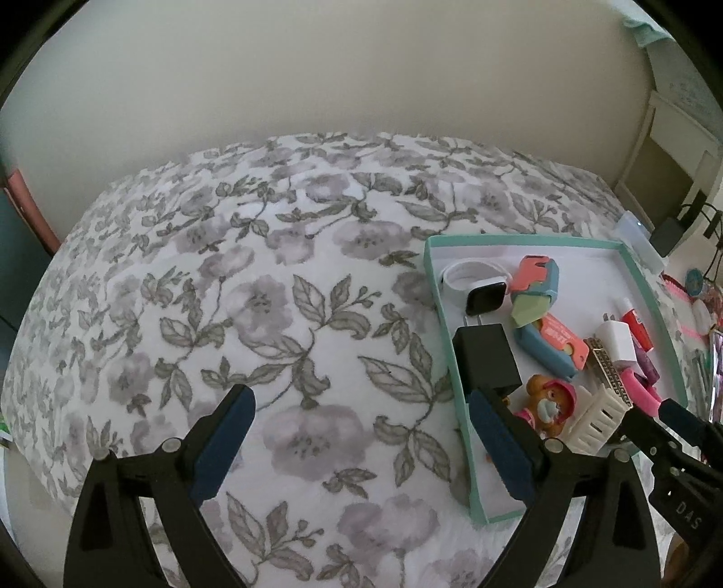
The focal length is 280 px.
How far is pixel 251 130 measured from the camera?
1.473ft

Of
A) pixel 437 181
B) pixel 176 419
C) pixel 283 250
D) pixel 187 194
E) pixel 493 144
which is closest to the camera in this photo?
pixel 176 419

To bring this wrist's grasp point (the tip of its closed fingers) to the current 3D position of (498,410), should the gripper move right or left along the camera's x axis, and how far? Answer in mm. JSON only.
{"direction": "right", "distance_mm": 50}

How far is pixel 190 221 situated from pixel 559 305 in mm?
462

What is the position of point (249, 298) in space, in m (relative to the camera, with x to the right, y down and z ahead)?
(-0.106, -0.012, 0.249)

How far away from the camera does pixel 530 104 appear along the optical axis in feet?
1.113

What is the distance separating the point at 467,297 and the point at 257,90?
0.528 metres

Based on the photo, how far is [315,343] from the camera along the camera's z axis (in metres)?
0.222

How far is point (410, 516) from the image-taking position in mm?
149

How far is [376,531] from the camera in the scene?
5.68 inches

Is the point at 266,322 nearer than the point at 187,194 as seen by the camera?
Yes

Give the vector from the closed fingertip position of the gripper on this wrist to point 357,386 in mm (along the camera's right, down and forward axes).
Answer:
(-2, 22, 72)

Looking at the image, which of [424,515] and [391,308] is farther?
[391,308]

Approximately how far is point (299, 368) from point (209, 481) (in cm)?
14.8

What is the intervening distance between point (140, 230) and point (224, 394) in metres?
0.341

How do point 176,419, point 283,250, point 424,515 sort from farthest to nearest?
point 283,250 > point 176,419 > point 424,515

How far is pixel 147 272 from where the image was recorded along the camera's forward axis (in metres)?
0.275

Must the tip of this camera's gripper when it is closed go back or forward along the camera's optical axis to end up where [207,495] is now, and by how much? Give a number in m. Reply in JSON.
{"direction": "back", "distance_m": 0.070}

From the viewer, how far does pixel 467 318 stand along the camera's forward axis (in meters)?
0.220

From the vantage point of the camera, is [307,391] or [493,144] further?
[493,144]

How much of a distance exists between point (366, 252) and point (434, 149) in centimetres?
25.9

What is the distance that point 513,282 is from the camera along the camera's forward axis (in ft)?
0.678

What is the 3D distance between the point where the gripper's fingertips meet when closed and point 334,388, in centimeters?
7.8

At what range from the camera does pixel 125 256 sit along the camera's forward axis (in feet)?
0.994

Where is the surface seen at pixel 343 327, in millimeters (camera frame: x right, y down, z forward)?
(-14, 14, 228)

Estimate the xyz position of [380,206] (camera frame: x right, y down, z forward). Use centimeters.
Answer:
(2.3, -12.0, 30.3)

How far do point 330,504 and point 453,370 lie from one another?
128 millimetres
